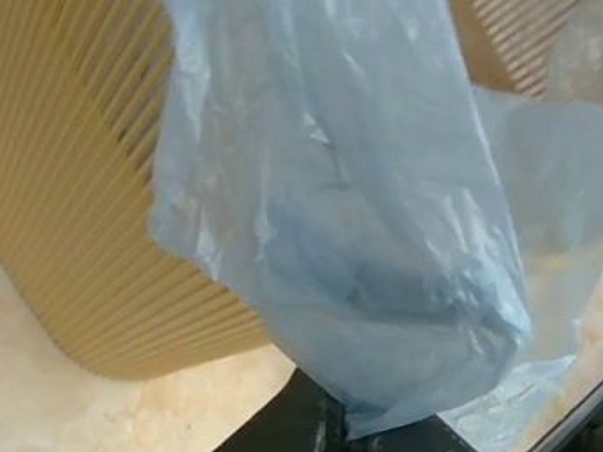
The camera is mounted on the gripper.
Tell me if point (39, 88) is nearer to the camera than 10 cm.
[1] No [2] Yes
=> 1
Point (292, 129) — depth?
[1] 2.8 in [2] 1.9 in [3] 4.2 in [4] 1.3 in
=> 3
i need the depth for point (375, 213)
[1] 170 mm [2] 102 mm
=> 2
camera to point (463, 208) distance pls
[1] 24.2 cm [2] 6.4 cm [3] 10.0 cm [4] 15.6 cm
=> 3
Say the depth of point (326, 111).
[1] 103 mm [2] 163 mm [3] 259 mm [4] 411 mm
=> 1
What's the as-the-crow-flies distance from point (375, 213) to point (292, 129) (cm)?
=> 1.7 cm
